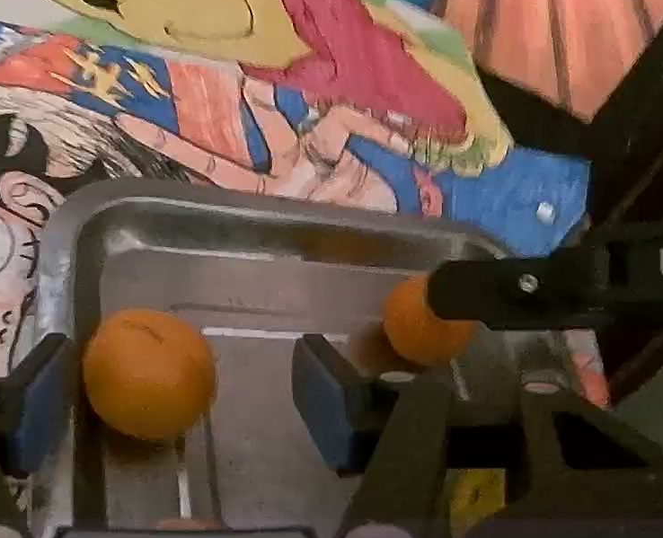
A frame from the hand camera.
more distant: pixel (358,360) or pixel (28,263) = Pixel (358,360)
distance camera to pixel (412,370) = 9.6 in
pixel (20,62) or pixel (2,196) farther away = Pixel (20,62)
